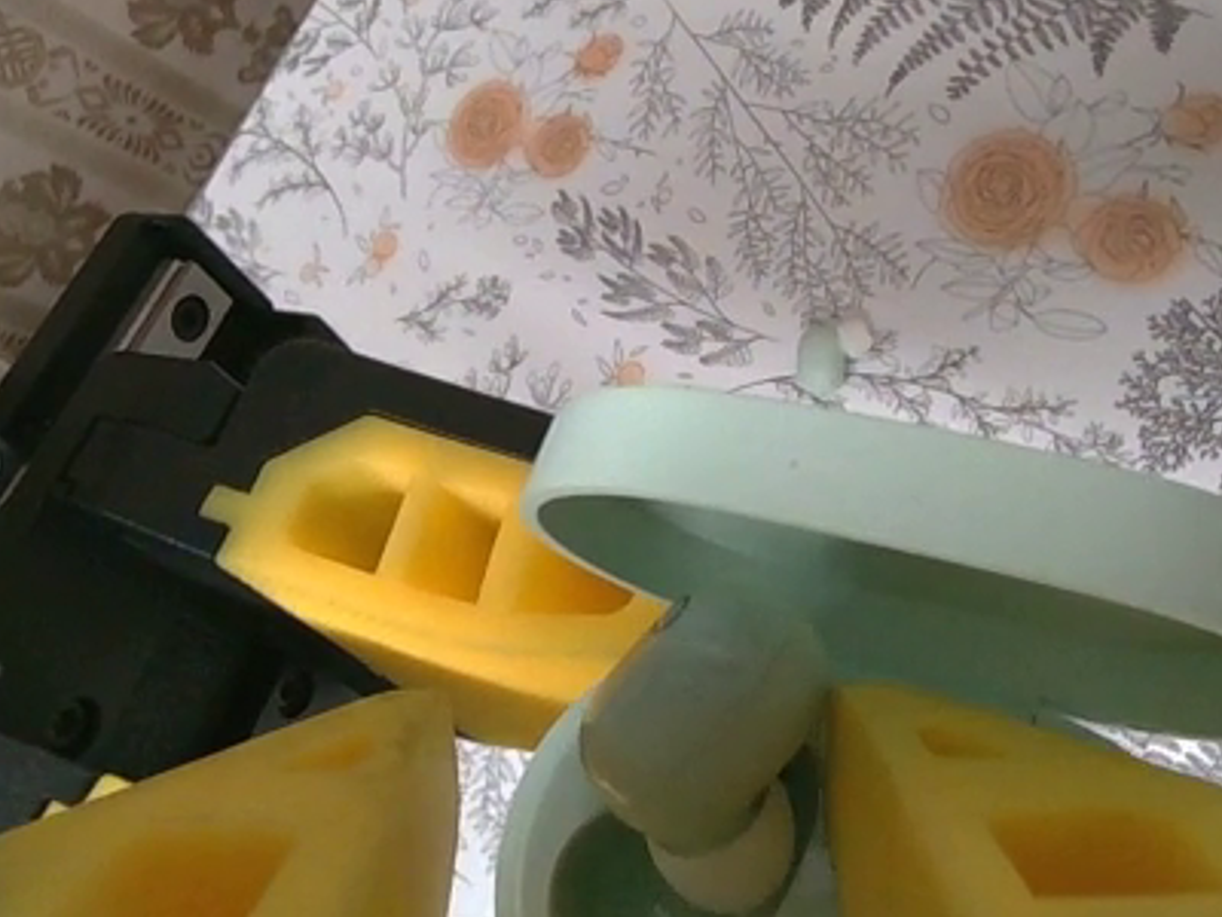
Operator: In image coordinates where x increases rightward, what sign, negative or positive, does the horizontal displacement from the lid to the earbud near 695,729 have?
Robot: negative
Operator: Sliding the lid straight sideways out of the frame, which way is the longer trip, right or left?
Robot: left
